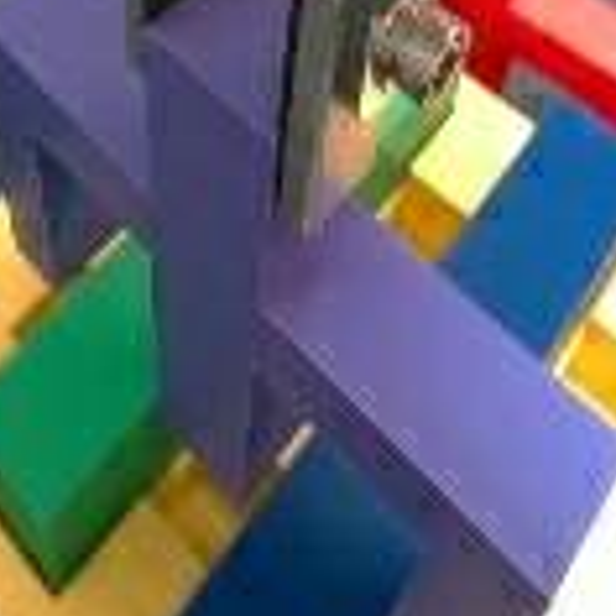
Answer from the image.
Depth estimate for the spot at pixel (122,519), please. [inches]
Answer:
9 inches
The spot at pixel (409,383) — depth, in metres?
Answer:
0.16 metres
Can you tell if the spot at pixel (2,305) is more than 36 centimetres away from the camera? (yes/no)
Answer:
no
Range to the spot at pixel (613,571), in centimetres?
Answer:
24 centimetres
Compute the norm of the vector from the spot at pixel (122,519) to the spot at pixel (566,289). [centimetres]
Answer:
14 centimetres
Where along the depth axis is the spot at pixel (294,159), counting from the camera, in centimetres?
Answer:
13 centimetres
